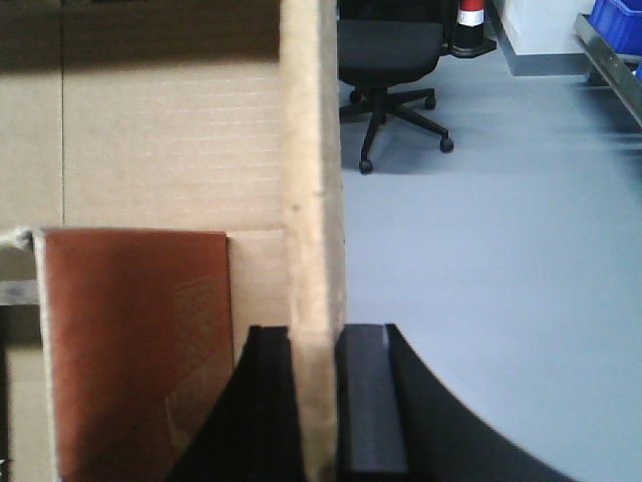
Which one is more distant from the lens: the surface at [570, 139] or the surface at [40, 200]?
The surface at [570, 139]
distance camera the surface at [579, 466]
1.106 m
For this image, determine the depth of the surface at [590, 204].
1.435 m
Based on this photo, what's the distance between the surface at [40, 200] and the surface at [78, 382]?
0.165 m
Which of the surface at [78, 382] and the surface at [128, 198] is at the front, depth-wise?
The surface at [78, 382]
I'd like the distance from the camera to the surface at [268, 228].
0.284 m
